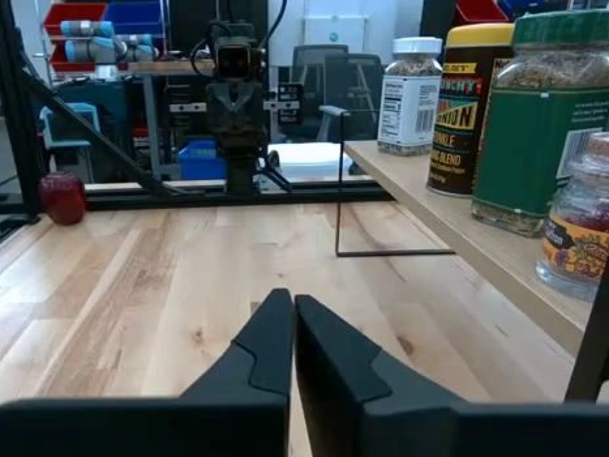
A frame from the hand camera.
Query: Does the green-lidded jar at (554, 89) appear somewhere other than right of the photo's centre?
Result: no
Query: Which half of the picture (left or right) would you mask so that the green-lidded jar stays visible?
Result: left
